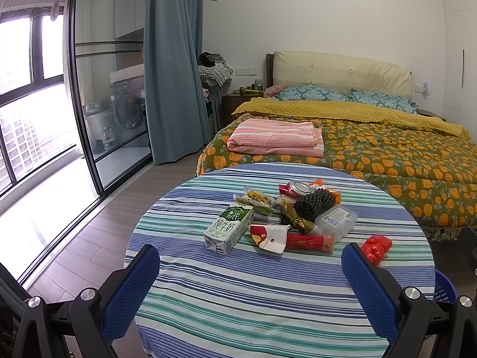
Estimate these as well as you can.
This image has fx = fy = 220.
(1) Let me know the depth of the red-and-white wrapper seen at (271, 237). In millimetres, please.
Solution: Around 406 mm.
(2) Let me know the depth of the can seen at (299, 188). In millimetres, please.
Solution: Around 504 mm.
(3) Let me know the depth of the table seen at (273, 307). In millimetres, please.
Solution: Around 298 mm.
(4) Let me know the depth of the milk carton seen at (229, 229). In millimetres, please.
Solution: Around 408 mm.
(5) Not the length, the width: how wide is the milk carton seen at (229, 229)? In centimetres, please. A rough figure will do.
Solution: Around 6 cm.
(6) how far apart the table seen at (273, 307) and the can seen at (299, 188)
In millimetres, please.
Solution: Around 281 mm.
